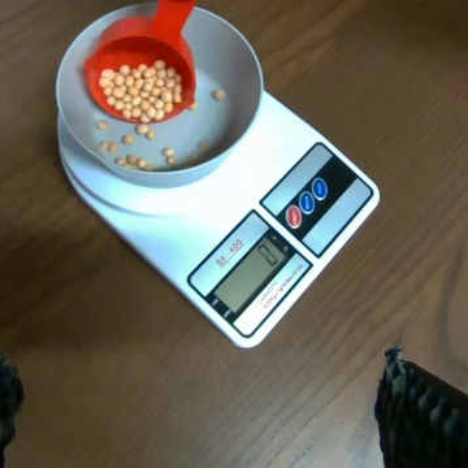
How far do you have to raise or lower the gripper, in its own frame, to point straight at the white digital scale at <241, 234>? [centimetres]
Down 5.2 cm
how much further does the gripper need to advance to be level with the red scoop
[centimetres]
Approx. 19.4 cm
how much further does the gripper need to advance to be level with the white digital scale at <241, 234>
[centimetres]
Approx. 18.3 cm
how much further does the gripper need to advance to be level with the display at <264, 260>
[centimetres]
Approx. 17.4 cm
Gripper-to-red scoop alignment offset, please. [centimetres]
Left 3.4 cm and up 6.6 cm
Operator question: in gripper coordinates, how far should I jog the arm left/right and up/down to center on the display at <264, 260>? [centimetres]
Right 4.1 cm and down 6.7 cm
